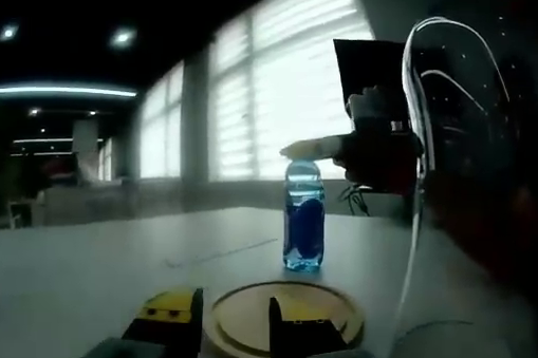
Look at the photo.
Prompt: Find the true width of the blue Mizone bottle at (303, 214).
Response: 6.3 centimetres.

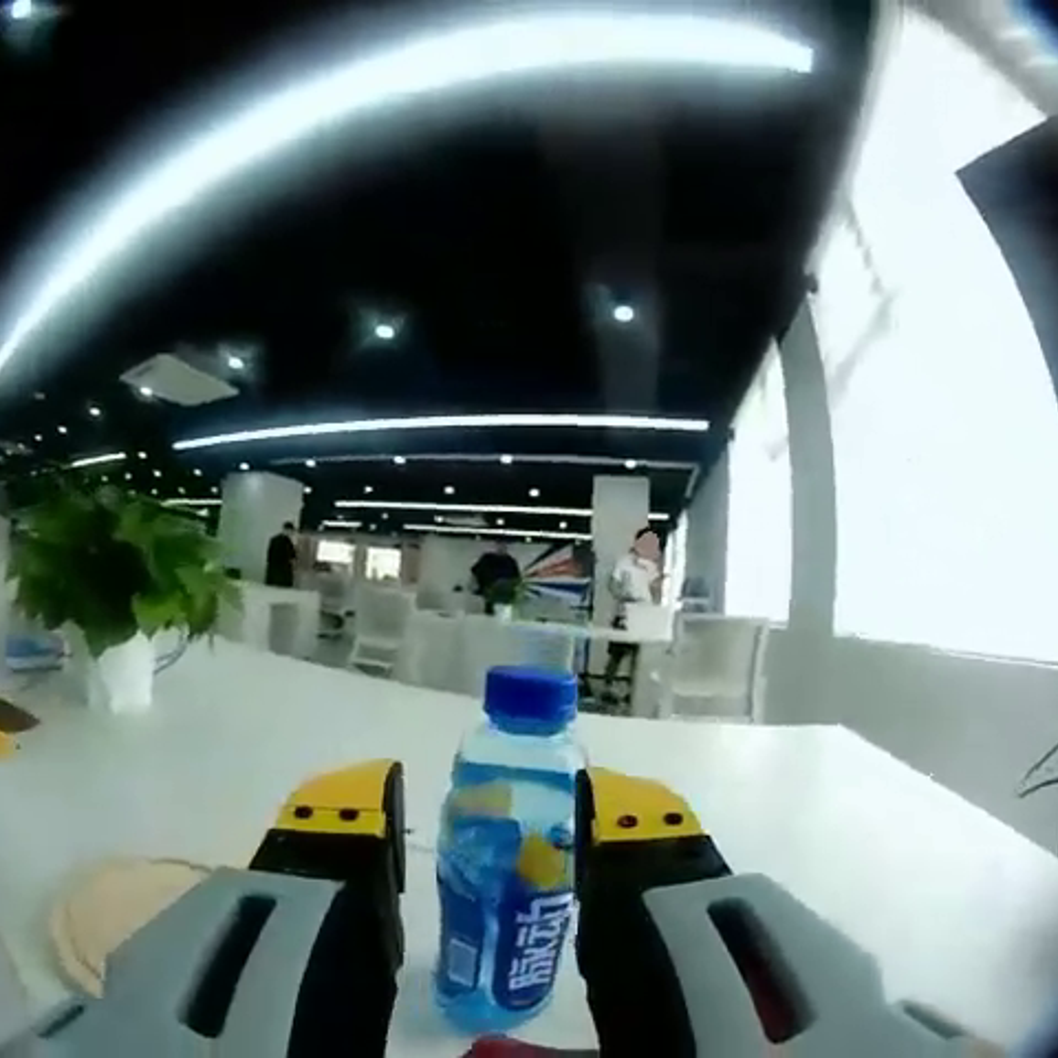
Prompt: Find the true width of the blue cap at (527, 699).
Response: 3.7 centimetres.

